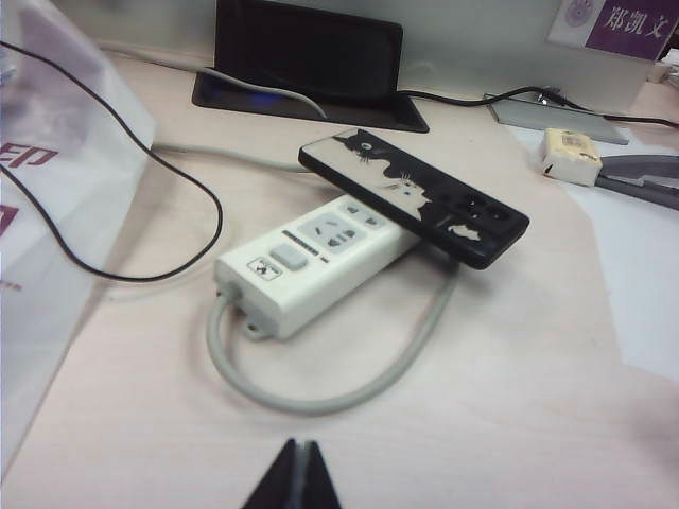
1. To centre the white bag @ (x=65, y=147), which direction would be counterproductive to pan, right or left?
right
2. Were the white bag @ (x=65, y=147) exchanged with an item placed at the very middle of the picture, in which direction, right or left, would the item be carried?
left
